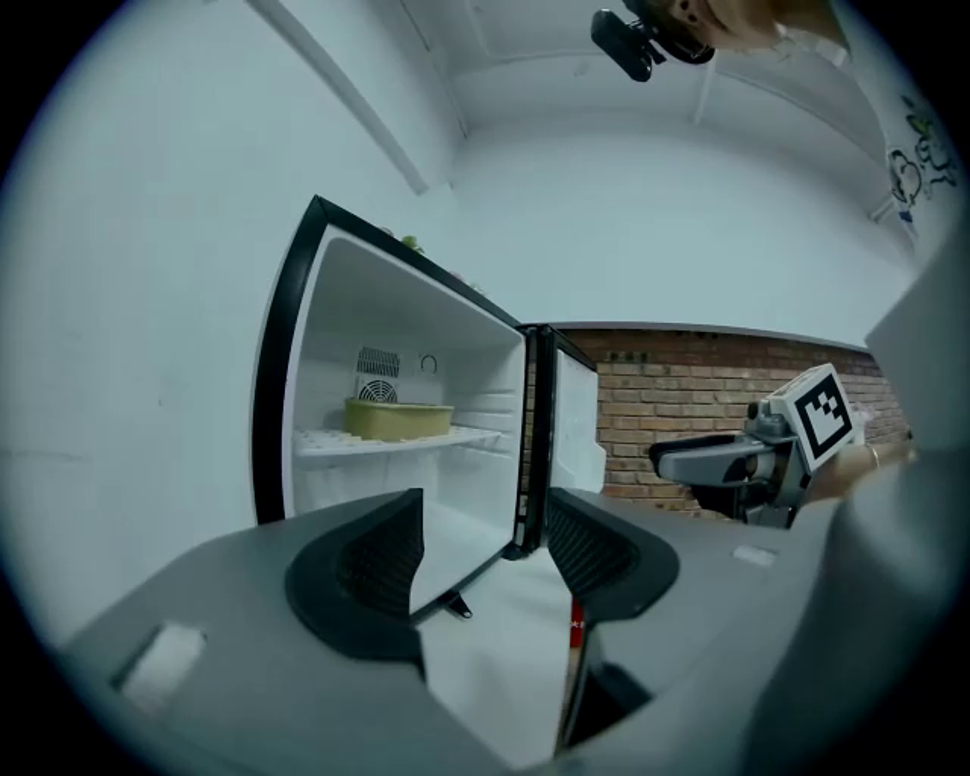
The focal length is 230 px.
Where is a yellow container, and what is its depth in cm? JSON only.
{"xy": [366, 419], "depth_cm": 27.0}
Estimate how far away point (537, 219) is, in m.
0.932
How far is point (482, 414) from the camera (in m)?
0.476
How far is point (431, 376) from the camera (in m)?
0.514
